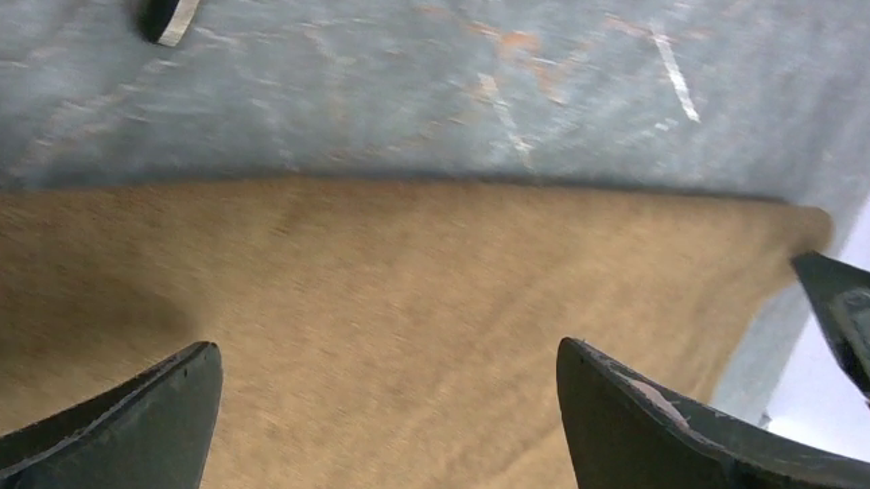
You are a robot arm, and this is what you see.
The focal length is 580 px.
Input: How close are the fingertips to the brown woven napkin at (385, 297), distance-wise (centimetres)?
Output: 4.6 centimetres
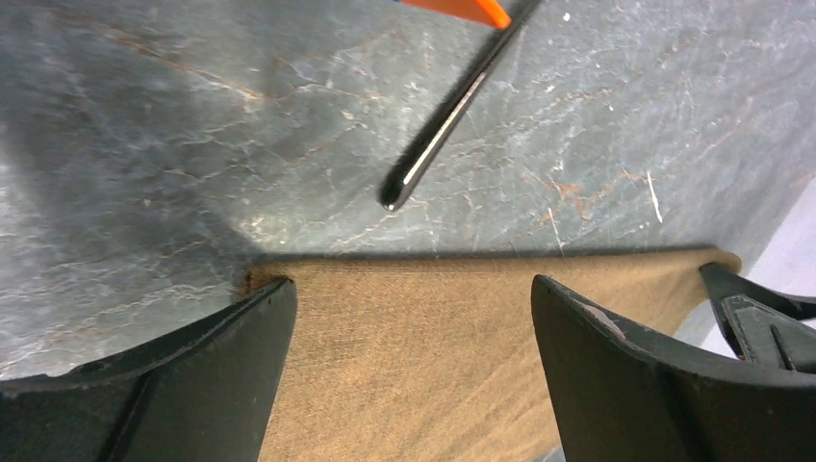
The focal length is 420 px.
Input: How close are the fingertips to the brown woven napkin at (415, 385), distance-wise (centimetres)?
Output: 10.3 centimetres
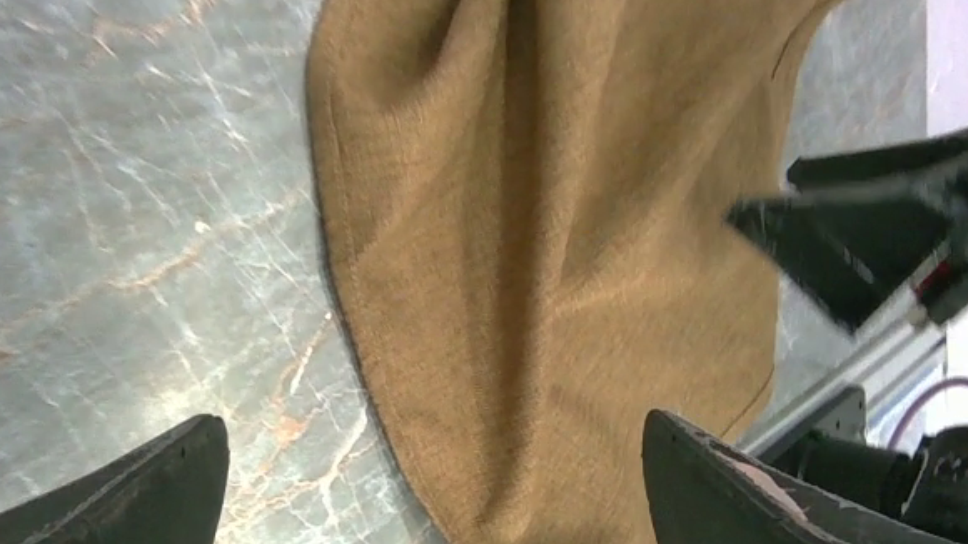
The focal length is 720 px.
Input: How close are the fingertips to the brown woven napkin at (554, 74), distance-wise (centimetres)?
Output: 20.3 centimetres
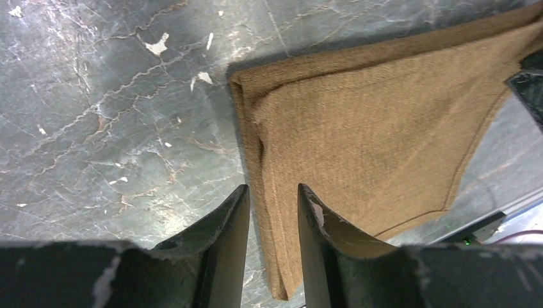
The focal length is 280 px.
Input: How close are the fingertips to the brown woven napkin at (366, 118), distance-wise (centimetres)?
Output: 8.5 centimetres
